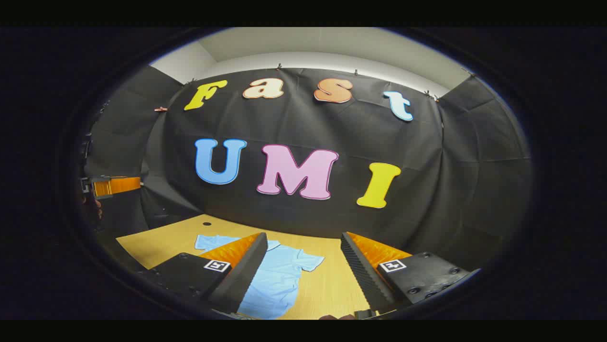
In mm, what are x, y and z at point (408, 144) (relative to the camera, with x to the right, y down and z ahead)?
(591, -172, 706)

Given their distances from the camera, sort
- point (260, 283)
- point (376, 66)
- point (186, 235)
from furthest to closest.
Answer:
point (376, 66), point (186, 235), point (260, 283)

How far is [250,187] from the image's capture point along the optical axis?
79.1 centimetres

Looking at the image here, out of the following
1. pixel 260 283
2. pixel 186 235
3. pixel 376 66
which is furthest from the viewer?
pixel 376 66

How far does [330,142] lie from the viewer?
74.3 cm

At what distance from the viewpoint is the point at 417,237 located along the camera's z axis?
0.718 m

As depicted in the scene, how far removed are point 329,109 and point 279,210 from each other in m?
0.664

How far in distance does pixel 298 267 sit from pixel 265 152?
0.660 meters

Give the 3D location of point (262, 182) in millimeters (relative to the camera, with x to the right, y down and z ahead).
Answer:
(-220, 71, 788)

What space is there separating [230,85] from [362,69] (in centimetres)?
82.8

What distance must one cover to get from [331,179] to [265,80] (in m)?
0.747

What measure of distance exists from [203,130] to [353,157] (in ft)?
2.780

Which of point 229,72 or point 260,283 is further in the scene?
point 229,72

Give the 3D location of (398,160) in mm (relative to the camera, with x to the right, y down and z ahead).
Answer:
(520, -66, 723)

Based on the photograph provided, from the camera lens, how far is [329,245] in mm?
845

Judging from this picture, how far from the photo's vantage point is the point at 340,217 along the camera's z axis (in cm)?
79.0

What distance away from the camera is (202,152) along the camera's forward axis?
2.405 feet

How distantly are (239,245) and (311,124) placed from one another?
71.4 centimetres

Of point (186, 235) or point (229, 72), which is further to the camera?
point (229, 72)

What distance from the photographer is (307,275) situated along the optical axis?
0.515 m

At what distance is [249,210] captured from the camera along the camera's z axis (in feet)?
2.672

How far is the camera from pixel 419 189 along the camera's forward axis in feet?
2.384

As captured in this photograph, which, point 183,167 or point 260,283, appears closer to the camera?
point 260,283
